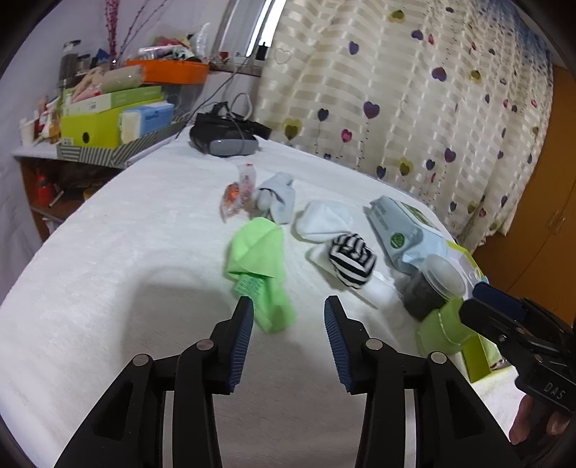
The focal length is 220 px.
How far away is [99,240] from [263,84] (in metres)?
0.575

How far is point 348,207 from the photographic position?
1.282ft

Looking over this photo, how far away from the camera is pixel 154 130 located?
378mm

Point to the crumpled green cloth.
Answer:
(260, 273)

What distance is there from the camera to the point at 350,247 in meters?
0.207

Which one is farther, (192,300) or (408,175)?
(408,175)

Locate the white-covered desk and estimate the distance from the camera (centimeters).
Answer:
[107,288], 14.2 centimeters

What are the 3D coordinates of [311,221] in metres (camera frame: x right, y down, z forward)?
(0.028, -0.026, 0.257)

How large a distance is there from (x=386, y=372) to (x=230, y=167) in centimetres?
38.7

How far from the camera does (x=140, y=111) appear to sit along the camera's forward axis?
1.017ft

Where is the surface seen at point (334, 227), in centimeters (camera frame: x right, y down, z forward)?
(5.5, -2.0, 25.5)

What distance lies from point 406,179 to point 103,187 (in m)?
0.945

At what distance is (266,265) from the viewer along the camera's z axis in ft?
0.601

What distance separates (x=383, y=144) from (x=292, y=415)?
79.2 cm

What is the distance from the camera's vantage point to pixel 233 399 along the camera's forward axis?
0.392 feet

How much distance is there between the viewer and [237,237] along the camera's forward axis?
0.667ft

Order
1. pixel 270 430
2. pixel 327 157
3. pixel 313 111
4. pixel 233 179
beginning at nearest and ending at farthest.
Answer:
pixel 270 430
pixel 233 179
pixel 313 111
pixel 327 157

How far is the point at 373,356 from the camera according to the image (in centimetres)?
6.9

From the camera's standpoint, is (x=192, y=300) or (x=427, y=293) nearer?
(x=192, y=300)
